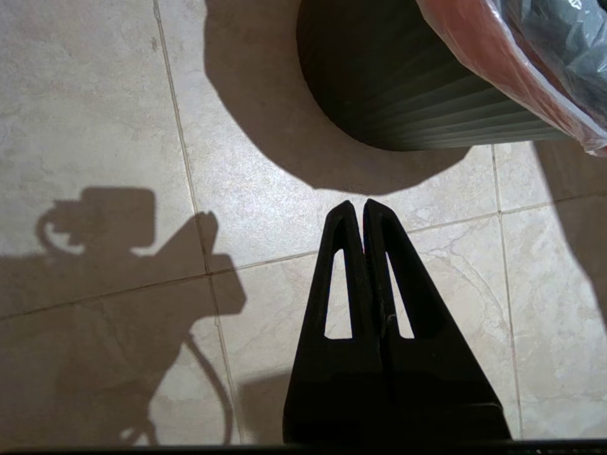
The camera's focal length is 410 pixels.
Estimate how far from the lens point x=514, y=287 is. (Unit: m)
0.439 m
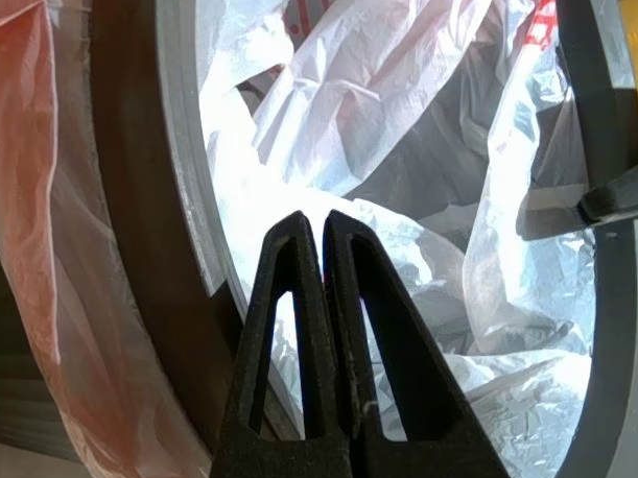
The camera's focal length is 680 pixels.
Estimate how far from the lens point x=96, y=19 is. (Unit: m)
0.112 m
